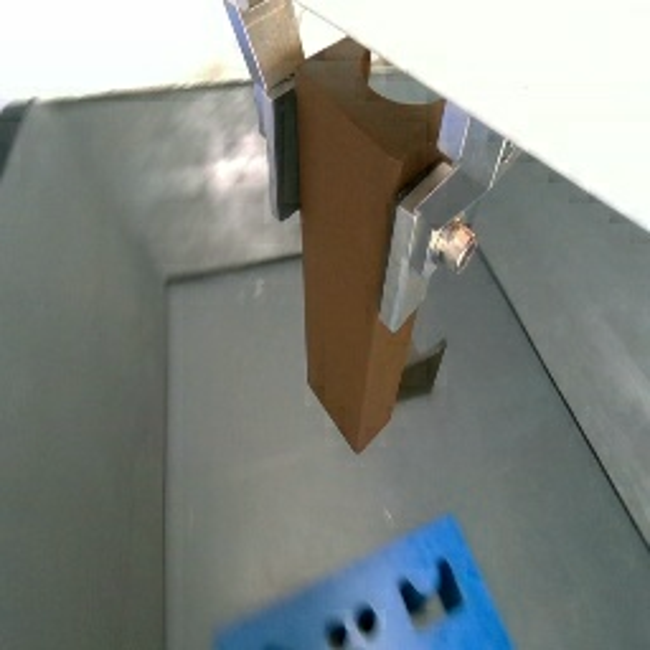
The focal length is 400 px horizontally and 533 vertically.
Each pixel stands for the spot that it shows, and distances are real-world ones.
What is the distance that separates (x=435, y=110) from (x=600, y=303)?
1.680 feet

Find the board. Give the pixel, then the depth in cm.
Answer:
(382,600), 33.7 cm

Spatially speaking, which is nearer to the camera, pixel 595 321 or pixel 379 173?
pixel 379 173

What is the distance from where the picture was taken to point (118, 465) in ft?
1.271

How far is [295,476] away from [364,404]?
27.4 cm

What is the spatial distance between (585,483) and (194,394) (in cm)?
46.8

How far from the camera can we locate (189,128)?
0.580 m

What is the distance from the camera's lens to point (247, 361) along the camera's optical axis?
52.1cm

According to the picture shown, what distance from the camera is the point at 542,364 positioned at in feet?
1.774

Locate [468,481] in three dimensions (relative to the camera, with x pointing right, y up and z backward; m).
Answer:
(0.172, -0.131, -0.450)

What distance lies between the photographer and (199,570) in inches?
15.29

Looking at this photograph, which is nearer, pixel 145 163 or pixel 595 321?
pixel 595 321

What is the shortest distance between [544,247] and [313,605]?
49.4cm

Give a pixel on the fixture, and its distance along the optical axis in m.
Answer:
(422, 371), 0.472 m

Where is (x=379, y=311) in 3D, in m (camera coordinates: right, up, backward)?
(0.023, 0.005, -0.146)

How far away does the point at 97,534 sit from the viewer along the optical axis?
344mm

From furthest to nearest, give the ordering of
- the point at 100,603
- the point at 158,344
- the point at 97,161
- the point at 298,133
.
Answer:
the point at 97,161, the point at 158,344, the point at 100,603, the point at 298,133

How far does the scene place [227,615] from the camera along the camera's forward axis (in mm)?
369

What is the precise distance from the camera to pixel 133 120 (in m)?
0.563
